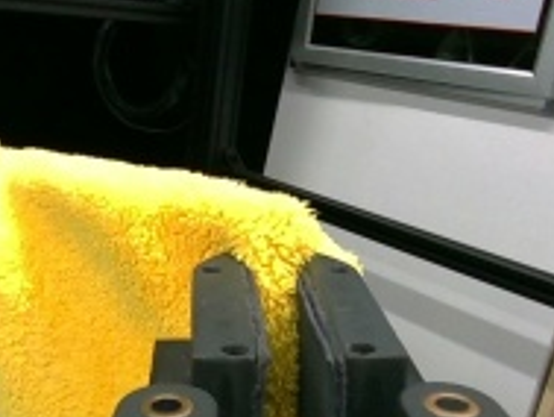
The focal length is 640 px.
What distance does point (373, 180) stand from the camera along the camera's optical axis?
1472 mm

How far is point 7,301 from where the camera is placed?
15.9cm

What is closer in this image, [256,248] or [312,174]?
[256,248]

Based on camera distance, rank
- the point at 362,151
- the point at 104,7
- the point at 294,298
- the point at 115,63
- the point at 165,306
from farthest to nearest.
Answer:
1. the point at 362,151
2. the point at 115,63
3. the point at 104,7
4. the point at 165,306
5. the point at 294,298

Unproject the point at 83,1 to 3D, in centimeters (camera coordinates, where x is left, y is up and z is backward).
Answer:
(35.5, 37.7, -116.8)

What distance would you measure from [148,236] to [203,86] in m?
1.231

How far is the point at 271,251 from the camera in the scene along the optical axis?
11.7cm

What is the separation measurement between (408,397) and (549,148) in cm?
125.8

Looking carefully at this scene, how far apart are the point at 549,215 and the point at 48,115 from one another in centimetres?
98.8

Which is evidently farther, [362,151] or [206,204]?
[362,151]

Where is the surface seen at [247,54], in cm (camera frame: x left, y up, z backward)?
(6.5, 31.6, -135.0)

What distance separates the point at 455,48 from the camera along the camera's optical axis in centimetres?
131.3

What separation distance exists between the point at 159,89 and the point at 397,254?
64.7 centimetres

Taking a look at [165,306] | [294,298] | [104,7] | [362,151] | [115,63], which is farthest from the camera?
[362,151]

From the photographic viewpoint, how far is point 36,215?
15.9cm

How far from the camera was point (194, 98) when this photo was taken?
134.2cm

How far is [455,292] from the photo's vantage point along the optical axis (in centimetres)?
138.2

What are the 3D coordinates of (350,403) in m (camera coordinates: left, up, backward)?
(-0.009, -0.024, -0.077)

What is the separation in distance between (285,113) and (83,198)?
1492 millimetres

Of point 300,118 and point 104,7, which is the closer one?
point 104,7

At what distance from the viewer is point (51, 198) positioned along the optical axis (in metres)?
0.156

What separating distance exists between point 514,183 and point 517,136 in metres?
0.088

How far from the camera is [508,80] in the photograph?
1.247m
